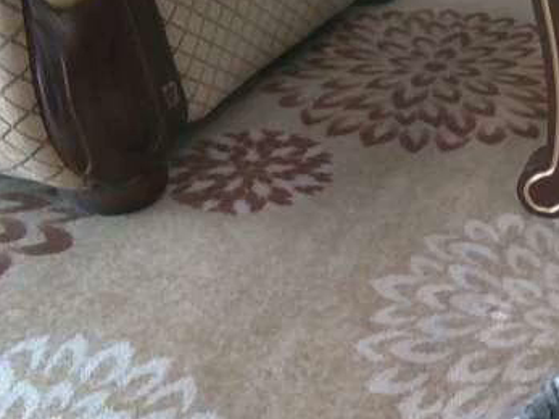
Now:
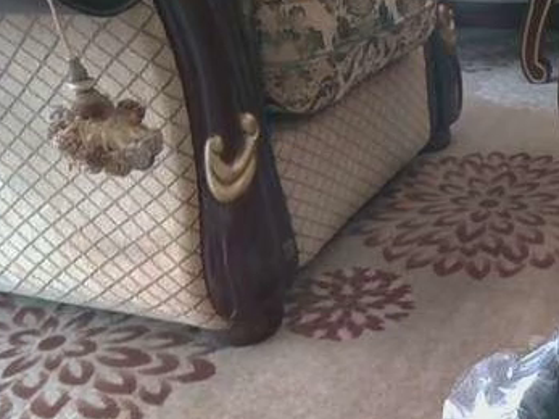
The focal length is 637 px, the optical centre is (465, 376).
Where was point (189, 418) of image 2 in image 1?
[29, 299]
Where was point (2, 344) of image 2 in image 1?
out of view
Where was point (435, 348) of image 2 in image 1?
[351, 230]
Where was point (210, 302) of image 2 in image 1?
[53, 149]
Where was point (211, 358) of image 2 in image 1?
[69, 227]
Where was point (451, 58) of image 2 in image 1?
out of view
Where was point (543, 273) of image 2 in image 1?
[490, 149]
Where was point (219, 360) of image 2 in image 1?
[80, 230]
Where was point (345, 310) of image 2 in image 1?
[246, 179]
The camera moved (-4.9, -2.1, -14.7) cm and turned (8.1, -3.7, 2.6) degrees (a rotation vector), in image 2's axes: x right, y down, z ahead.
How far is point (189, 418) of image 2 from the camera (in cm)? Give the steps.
Match in image 1: (29, 299)
Lens distortion: too large to triangulate
Depth by eye ≈ 84.5 cm
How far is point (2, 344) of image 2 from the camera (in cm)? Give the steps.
Match in image 1: out of view, so can't triangulate
Depth by eye ≈ 99.4 cm
